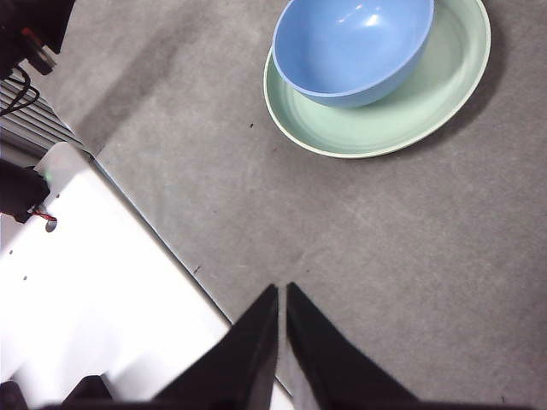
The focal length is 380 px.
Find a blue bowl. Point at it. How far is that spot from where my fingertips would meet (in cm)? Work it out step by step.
Where the fingertips would meet: at (283, 296), depth ≈ 12.3 cm
Blue bowl: at (344, 51), depth ≈ 37.5 cm
Ahead = object depth - fingertip depth = 37.5 - 12.3 = 25.2 cm
Right of the fingertips ≈ 6.2 cm
Down from the fingertips ≈ -17.8 cm
Distance = √(ahead² + right² + down²) = √(25.2² + 6.2² + (-17.8)²) = 31.5 cm
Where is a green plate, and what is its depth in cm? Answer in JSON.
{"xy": [382, 127], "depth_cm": 34.0}
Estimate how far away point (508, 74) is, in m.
0.32
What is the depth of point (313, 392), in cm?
7.8
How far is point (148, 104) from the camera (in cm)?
47.6
